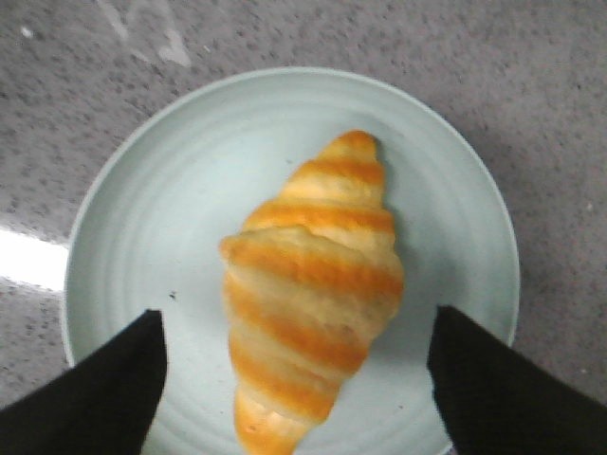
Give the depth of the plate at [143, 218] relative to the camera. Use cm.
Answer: ~22.0 cm
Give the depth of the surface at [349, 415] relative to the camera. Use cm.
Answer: ~22.0 cm
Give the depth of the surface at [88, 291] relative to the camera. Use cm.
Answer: ~21.3 cm
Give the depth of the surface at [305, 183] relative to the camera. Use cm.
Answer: ~20.1 cm
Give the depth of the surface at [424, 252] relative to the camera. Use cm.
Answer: ~23.0 cm
